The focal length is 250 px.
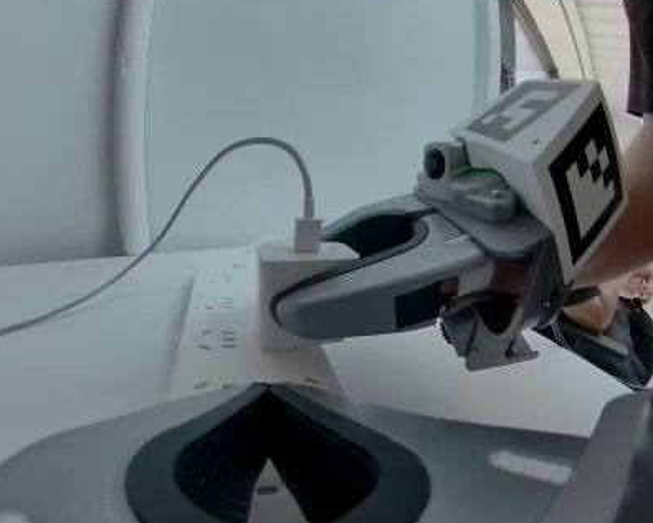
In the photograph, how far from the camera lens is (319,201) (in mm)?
488

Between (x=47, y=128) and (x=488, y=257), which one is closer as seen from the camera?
(x=488, y=257)

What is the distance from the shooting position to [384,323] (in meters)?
0.112

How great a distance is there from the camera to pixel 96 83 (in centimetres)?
19.8

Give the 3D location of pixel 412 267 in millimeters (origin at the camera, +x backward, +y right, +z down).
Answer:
(-108, 37, 2)

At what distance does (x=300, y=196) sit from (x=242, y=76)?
226 mm

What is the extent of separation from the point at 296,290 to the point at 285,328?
0.064 feet

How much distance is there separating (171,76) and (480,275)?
16.33 inches

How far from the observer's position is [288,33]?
1.092 ft

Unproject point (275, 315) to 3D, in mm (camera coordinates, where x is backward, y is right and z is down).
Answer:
(-122, -25, 27)

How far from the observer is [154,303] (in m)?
0.207

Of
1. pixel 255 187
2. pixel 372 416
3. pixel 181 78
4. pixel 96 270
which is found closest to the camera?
pixel 372 416

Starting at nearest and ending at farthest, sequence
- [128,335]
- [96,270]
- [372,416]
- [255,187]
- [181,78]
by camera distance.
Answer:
[372,416] → [128,335] → [96,270] → [181,78] → [255,187]

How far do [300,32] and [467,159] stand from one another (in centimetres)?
41.1

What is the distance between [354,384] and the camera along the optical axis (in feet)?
0.592

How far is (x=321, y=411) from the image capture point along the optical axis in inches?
3.19

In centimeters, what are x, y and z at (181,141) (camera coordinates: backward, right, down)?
(-30.3, -20.4, -18.0)

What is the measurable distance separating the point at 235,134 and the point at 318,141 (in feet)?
0.511

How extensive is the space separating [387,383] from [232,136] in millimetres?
382

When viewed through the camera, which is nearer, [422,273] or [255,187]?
[422,273]

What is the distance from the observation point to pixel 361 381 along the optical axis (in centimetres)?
18.5

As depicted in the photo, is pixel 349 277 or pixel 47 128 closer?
pixel 349 277

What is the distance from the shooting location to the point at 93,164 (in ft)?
0.765
